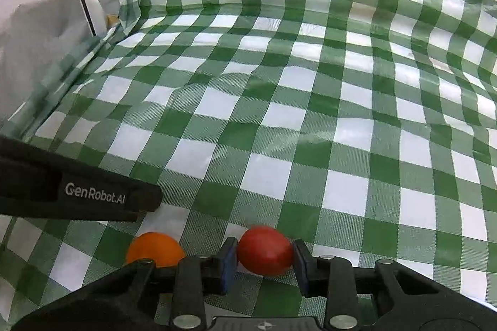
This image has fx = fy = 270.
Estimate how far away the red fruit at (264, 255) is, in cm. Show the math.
Actual size ~ 2.6 cm
Edge pixels: (261, 275), (270, 227)
Apparent size = sqrt((270 - 261)**2 + (275 - 227)**2) = 49 px
Depth = focal length * actual size / apparent size = 270 * 2.6 / 49 = 14.3 cm
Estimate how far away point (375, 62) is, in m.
0.269
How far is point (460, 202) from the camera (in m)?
0.184
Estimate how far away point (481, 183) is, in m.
0.194
